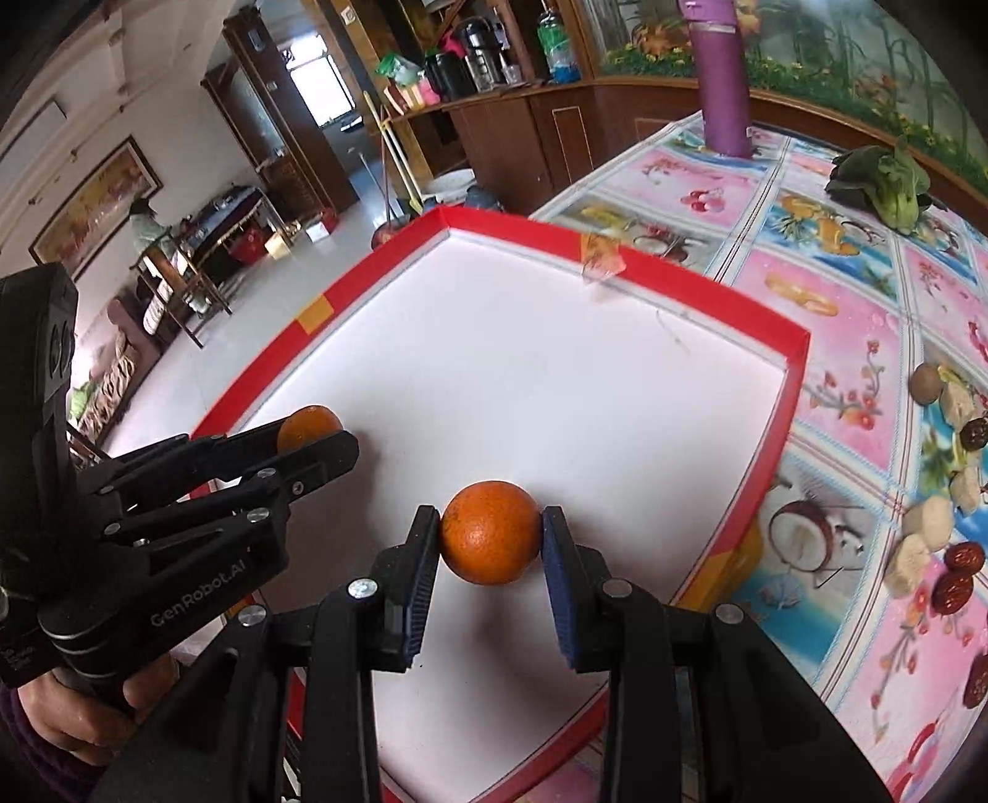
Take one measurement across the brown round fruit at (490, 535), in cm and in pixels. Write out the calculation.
Real size ≈ 3.2 cm
Opposite edges: (490, 480), (490, 584)
Size in the image = 584 - 480 = 104 px
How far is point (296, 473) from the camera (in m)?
0.127
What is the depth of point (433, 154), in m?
1.634
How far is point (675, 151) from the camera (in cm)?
30.8
